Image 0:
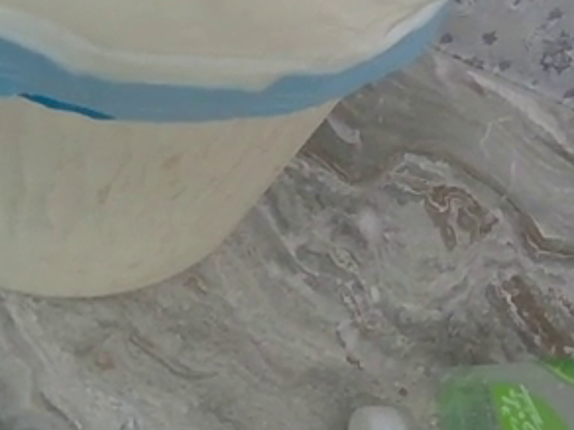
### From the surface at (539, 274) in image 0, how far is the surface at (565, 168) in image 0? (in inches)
distance from the surface at (539, 274) in image 0 to the surface at (565, 168) in image 0 is roughly 4.0 inches

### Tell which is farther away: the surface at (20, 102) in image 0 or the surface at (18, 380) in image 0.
Of the surface at (20, 102) in image 0 and the surface at (18, 380) in image 0, the one with the larger depth is the surface at (18, 380) in image 0.

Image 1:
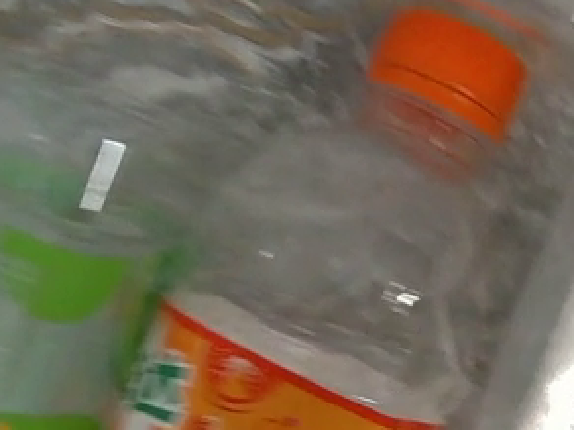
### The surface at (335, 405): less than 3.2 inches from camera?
nope

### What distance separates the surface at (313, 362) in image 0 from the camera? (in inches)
The depth of the surface at (313, 362) in image 0 is 16.8 inches.

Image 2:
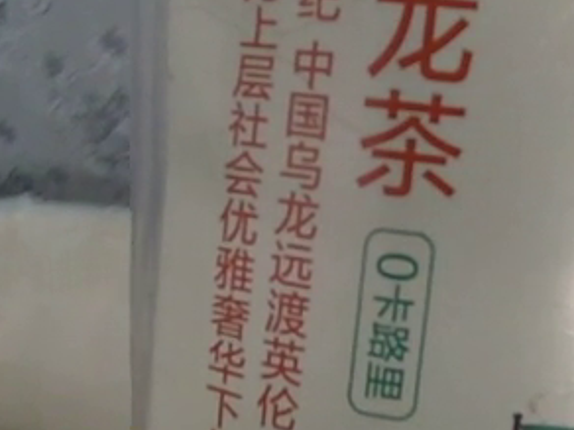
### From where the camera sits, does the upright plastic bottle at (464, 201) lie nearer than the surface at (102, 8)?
yep

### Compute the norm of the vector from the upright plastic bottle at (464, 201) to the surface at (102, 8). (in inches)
The surface at (102, 8) lies at a distance from the upright plastic bottle at (464, 201) of about 11.9 inches.

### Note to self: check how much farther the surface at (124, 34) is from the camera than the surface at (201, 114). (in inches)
The depth of the surface at (124, 34) minus the depth of the surface at (201, 114) comes out to 10.8 inches.

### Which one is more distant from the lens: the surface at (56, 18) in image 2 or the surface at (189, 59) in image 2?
When the surface at (56, 18) in image 2 and the surface at (189, 59) in image 2 are compared by camera distance, the farther is the surface at (56, 18) in image 2.

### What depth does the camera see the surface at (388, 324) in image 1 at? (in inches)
The estimated depth of the surface at (388, 324) in image 1 from the camera is 5.5 inches.

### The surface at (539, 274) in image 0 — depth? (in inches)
The depth of the surface at (539, 274) in image 0 is 20.0 inches.

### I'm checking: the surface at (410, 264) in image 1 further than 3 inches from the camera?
yep

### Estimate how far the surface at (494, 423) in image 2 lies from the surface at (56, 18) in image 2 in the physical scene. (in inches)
The straight-line distance between the surface at (56, 18) in image 2 and the surface at (494, 423) in image 2 is 12.7 inches.

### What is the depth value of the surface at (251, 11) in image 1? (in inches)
The surface at (251, 11) in image 1 lies at roughly 7.2 inches from the camera.

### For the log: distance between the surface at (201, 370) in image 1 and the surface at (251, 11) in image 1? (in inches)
The estimated distance from the surface at (251, 11) in image 1 to the surface at (201, 370) in image 1 is 3.5 inches.

